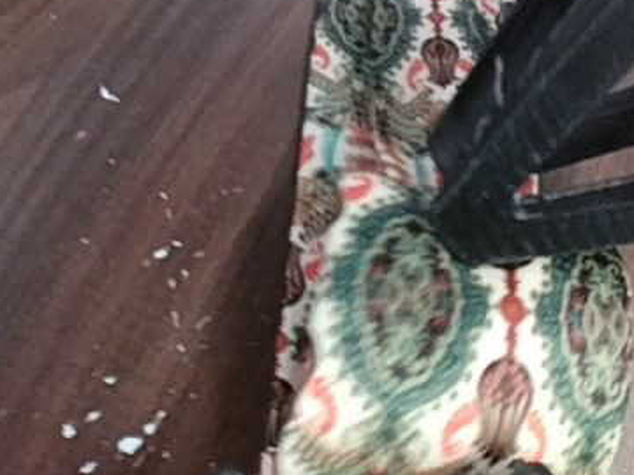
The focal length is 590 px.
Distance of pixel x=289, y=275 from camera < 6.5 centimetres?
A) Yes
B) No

B

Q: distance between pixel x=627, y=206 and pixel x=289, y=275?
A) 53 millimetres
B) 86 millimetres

B

